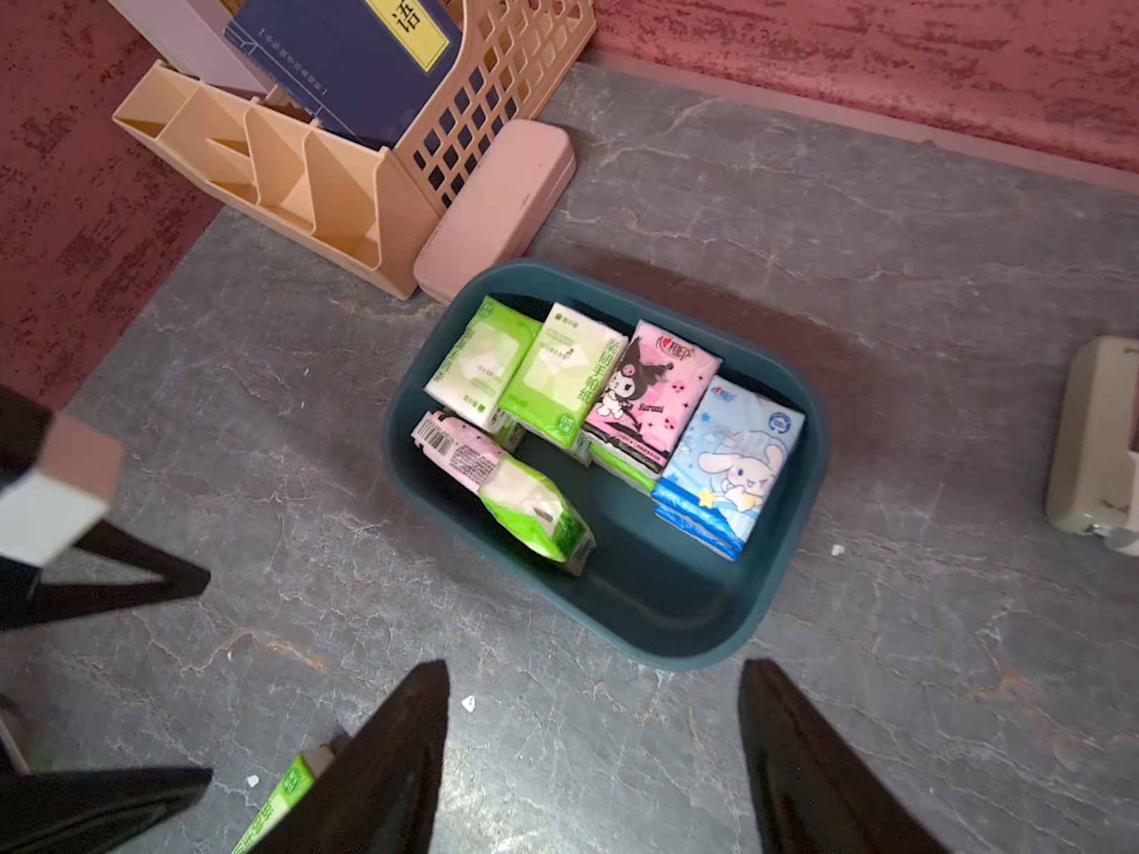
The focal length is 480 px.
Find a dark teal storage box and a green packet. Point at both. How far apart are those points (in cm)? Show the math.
Dark teal storage box: at (673, 603), depth ~ 28.8 cm
Green packet: at (554, 389), depth ~ 28.8 cm
Difference across the image ~ 14.0 cm
Depth difference = 28.8 - 28.8 = 0.0 cm
Distance = sqrt(difference across the image**2 + depth difference**2) = sqrt(14.0**2 + 0.0**2) = 14.0 cm
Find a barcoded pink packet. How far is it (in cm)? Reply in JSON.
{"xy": [464, 452], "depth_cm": 29.3}
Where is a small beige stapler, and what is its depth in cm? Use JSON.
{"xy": [1129, 398], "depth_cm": 24.5}
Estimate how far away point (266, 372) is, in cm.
42.7
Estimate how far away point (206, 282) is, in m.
0.48
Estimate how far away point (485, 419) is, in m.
0.30
